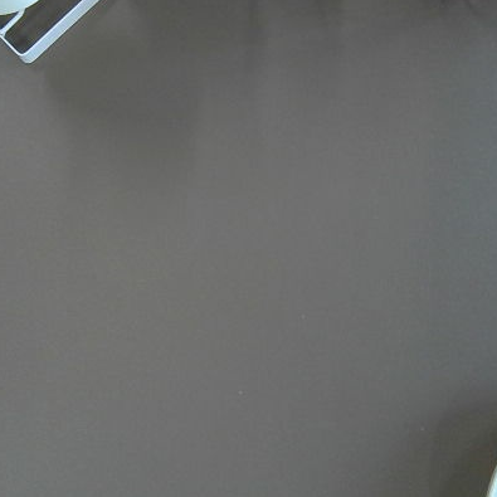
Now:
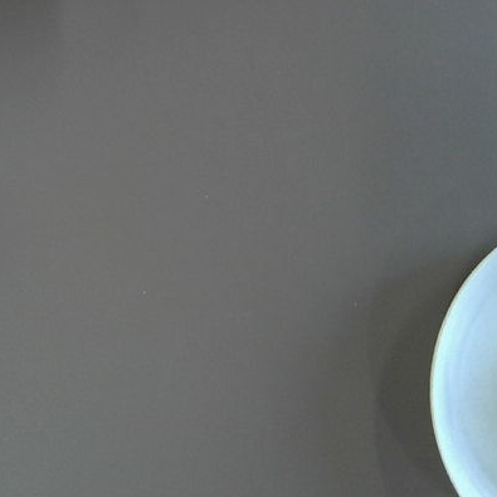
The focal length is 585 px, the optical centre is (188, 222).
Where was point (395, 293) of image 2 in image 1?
[459, 424]
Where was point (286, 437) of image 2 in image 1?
out of view
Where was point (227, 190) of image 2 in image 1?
[320, 313]
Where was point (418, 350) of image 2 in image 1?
[474, 478]
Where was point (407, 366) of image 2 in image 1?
[462, 491]
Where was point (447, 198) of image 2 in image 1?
out of view
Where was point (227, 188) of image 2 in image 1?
[321, 310]
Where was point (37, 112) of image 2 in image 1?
[164, 222]
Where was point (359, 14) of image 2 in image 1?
[451, 176]
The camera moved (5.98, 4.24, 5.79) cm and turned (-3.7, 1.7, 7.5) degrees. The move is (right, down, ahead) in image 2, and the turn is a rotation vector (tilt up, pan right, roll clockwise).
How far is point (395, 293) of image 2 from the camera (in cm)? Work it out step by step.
Match in image 1: (459, 424)
Lens distortion: small
With the camera's turn undone = (459, 424) rotated by (3.7, -1.7, -7.5) degrees = (454, 346)
Parallax in x = 454 − 395 = 59 px
Pixels from centre = 454 − 188 = 266 px
Depth = (focal length × move right − pixels from centre × move ahead) / parallax = (585 × 5.98 − 266 × 5.79) / 59 = (3498.3 − 1540.14) / 59 = 1958.16 / 59 = 33.2 cm
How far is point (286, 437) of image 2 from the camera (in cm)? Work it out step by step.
Match in image 1: out of view, so can't triangulate
Depth by eye ≈ 32.5 cm
